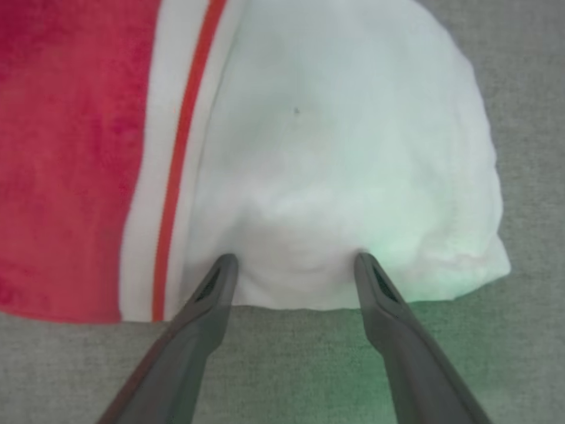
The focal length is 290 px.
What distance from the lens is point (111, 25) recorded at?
93mm

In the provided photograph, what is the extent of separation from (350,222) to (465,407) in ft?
0.19

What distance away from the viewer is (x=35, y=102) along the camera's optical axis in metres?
0.10

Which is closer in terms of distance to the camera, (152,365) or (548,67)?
(152,365)

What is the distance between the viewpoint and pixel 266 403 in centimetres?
10.8

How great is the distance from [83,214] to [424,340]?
0.348ft

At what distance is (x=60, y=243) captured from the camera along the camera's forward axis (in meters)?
0.09

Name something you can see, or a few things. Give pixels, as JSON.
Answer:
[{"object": "white sleeve panel", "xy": [335, 148]}]

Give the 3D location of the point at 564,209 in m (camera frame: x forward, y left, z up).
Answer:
(0.106, -0.108, 0.001)

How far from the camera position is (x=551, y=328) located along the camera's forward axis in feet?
0.34

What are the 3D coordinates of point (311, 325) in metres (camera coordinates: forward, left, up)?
(0.107, -0.010, -0.042)

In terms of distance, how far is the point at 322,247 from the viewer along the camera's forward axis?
3.82 inches

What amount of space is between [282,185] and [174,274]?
4.6 centimetres

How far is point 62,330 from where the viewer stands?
0.10 meters

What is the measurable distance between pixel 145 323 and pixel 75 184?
0.05m

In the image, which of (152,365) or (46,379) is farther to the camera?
(46,379)

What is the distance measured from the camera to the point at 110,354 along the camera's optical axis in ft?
0.34
